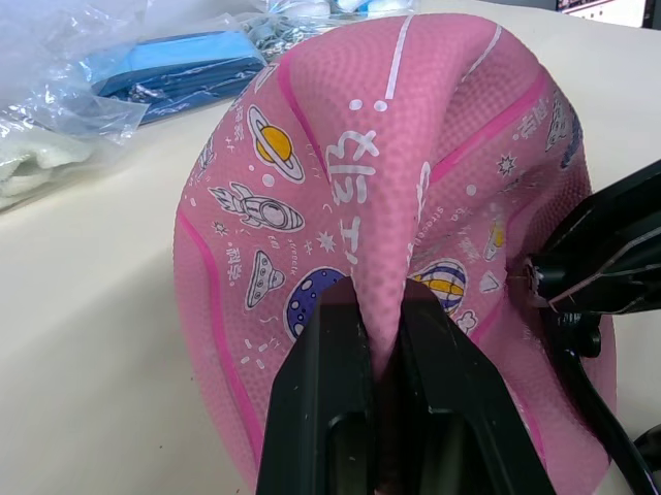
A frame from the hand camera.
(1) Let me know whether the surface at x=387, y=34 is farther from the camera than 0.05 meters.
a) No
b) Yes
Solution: b
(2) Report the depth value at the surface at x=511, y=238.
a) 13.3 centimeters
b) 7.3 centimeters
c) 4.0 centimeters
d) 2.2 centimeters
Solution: a
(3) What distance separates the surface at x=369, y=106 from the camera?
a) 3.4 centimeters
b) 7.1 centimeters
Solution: b
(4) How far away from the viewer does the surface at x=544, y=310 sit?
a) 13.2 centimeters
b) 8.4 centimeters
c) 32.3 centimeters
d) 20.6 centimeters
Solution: a
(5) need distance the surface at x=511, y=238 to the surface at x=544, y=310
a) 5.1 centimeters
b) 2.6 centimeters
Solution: b
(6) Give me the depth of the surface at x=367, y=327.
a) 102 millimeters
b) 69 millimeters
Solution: b
